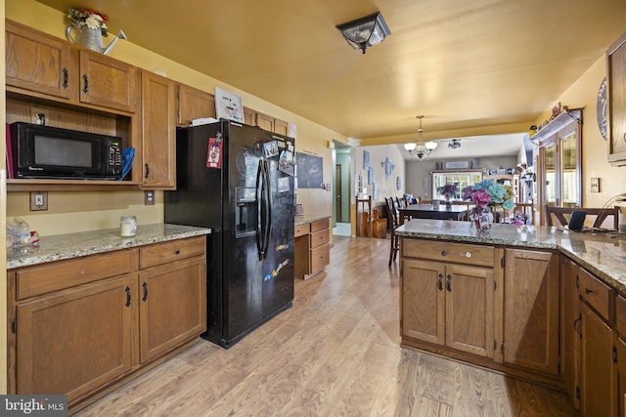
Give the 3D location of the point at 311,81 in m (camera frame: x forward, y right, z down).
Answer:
(3.23, -0.02, -1.44)

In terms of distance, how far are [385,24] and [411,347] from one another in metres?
2.41

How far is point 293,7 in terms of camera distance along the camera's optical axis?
192cm

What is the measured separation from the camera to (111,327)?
168cm

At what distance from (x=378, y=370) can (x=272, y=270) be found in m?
1.20

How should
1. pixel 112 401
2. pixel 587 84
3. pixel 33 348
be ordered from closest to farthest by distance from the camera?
pixel 33 348 < pixel 112 401 < pixel 587 84

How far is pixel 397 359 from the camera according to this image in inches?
80.7

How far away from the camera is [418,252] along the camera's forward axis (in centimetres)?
206

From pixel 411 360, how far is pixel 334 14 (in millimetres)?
2504

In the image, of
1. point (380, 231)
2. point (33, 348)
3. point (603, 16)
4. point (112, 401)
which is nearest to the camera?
point (33, 348)

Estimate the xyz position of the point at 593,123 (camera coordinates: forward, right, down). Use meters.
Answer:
(2.72, 2.66, -0.81)

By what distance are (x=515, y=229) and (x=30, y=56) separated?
10.9ft

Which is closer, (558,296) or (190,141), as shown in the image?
(558,296)

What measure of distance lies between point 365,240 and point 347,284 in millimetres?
3123

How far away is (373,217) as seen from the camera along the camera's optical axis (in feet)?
24.4

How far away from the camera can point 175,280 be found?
2.02 metres

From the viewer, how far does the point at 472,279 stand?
74.6 inches

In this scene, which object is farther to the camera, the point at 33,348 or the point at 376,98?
the point at 376,98

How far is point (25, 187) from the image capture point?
170cm

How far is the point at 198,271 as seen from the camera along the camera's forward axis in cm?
219

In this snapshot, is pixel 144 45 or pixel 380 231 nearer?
pixel 144 45

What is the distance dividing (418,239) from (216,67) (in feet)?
8.20

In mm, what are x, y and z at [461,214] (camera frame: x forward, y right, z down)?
(4910, 2542, 101)
